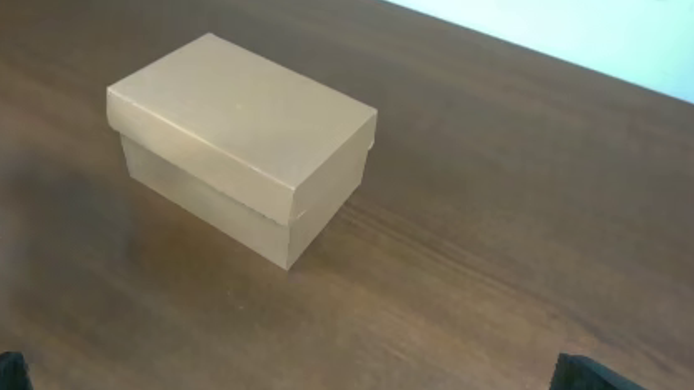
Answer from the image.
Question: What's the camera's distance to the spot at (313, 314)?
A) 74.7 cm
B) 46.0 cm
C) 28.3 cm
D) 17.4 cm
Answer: B

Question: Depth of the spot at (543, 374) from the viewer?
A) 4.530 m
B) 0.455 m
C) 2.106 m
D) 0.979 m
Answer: B

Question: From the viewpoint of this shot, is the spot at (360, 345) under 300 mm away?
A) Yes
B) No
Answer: B

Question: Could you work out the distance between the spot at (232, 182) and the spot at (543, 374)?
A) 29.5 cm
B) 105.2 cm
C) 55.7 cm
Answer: A

